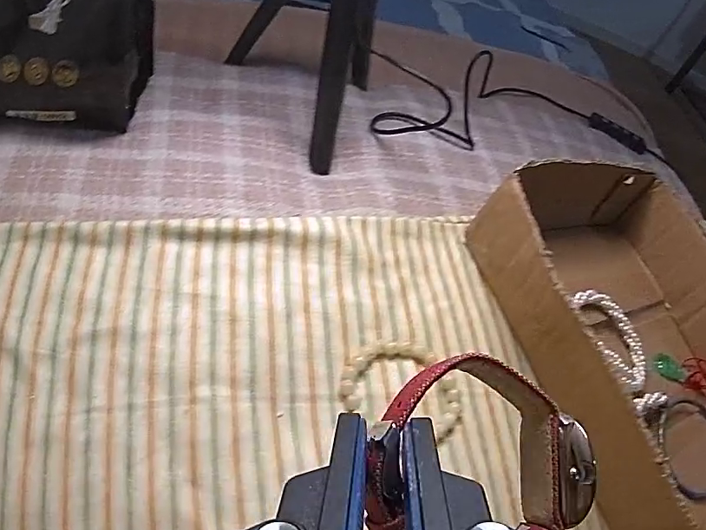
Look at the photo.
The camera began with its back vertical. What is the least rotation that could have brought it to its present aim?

49 degrees

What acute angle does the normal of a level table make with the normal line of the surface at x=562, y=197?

82 degrees

